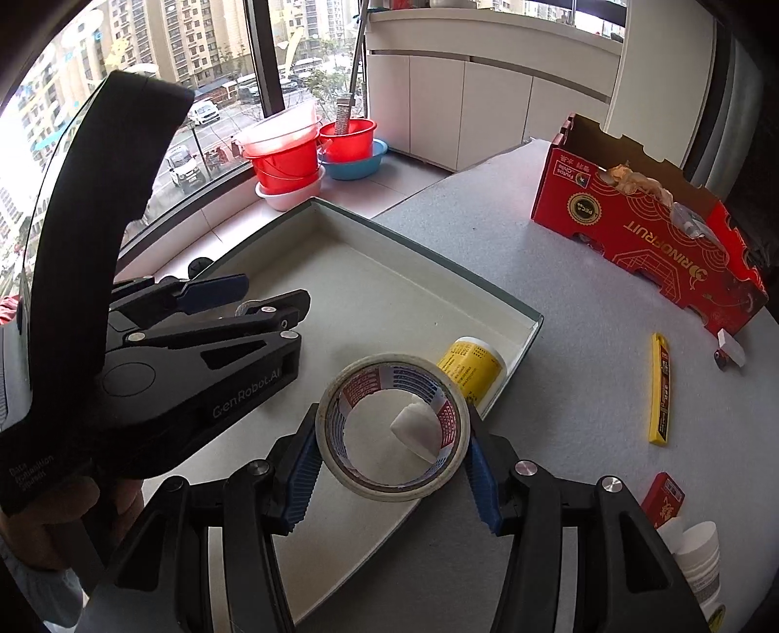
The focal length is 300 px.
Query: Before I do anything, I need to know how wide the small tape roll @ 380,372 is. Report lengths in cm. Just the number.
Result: 4.9
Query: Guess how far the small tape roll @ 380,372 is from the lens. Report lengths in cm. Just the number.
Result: 10.8
